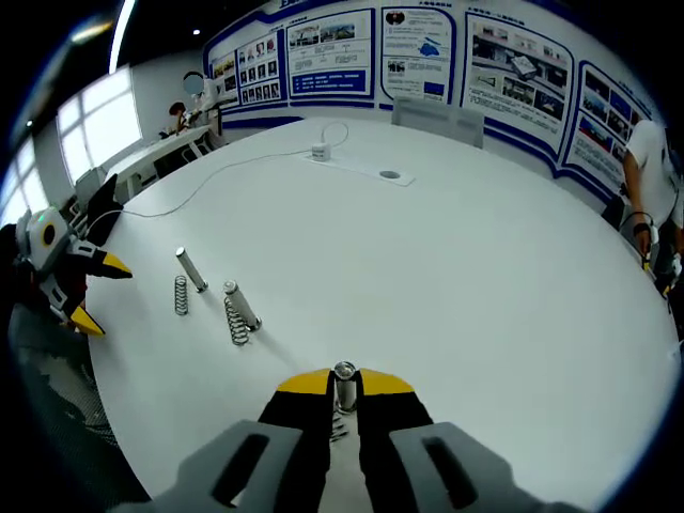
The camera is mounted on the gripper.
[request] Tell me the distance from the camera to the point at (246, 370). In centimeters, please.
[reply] 16.2 centimetres
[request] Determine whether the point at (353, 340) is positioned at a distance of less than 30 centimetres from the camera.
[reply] yes
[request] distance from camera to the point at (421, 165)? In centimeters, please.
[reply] 48.4 centimetres
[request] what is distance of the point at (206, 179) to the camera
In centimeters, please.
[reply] 46.3 centimetres
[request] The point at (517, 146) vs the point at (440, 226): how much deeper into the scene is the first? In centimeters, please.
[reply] 100.6 centimetres
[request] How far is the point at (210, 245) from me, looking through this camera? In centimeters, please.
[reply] 27.7 centimetres
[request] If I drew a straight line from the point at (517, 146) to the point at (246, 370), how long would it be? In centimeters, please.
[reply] 221.6 centimetres
